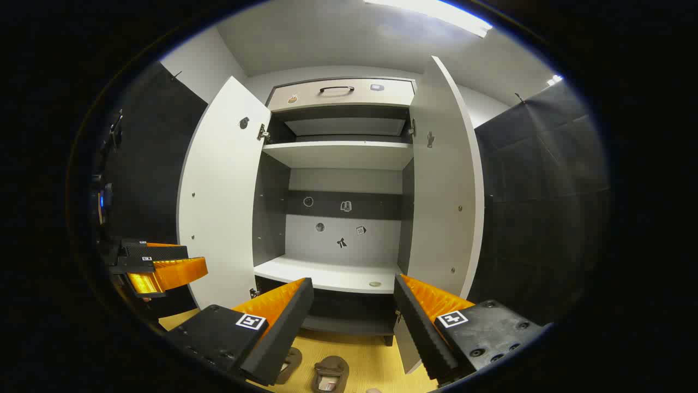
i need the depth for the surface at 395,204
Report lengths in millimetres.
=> 695 millimetres
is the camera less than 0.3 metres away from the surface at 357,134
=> No
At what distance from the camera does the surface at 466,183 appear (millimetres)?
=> 191 millimetres
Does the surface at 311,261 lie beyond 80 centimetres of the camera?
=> No
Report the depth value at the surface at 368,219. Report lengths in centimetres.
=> 69.7 centimetres
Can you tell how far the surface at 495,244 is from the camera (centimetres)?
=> 67.4 centimetres
